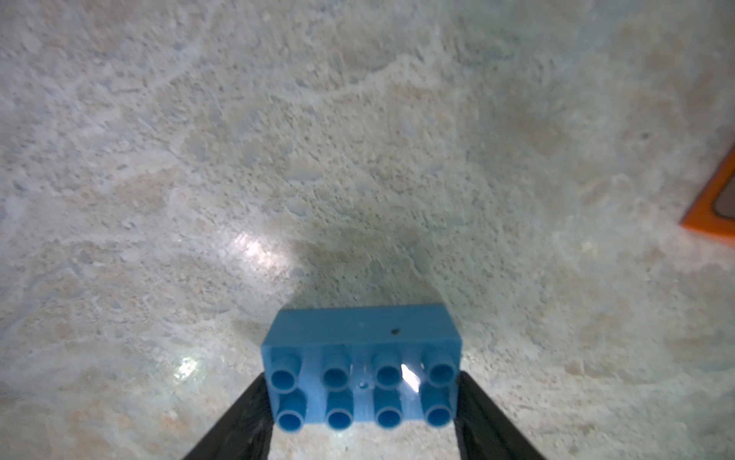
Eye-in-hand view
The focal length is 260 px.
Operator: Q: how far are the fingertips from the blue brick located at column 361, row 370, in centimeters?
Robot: ~1.7 centimeters.
